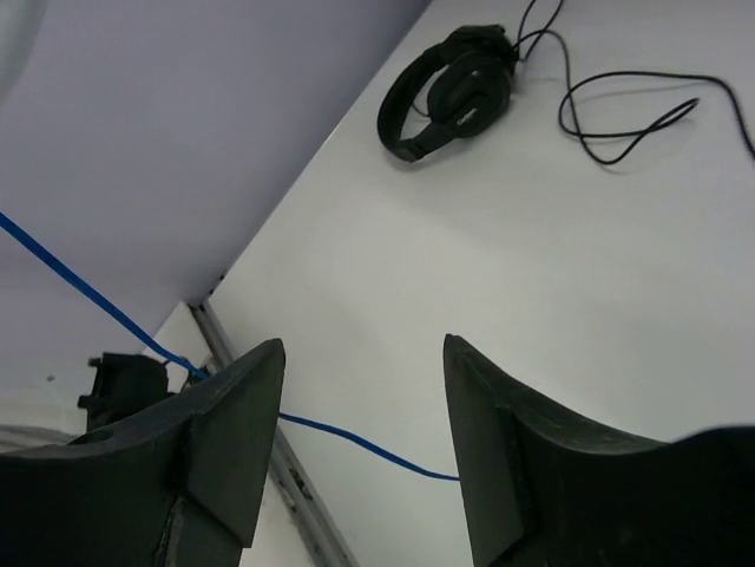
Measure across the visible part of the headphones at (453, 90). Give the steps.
Physical size ≈ 17.7 cm
Opposite edges: (381, 139), (515, 50)
Size in the image = √((515 - 381)² + (139 - 50)²) = 161 px
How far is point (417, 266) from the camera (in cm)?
47.3
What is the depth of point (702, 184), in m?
0.33
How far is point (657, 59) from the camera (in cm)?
40.4
